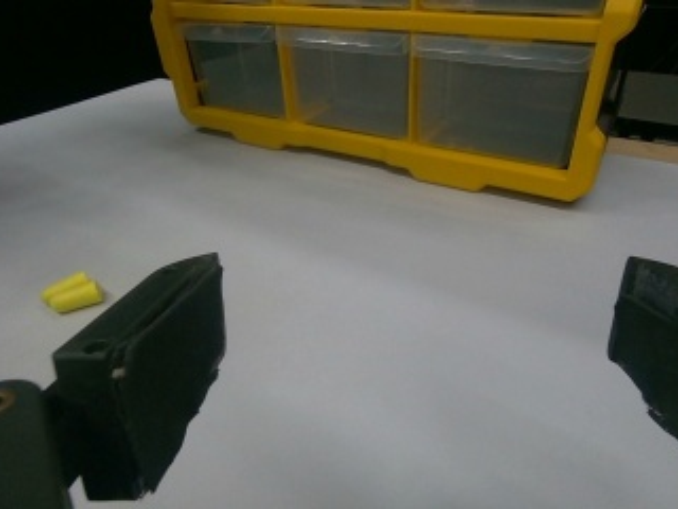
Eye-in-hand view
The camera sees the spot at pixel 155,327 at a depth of 7 cm.
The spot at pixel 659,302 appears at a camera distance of 8 cm.
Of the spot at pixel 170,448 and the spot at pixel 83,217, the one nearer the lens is the spot at pixel 170,448.
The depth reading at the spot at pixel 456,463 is 17 cm.
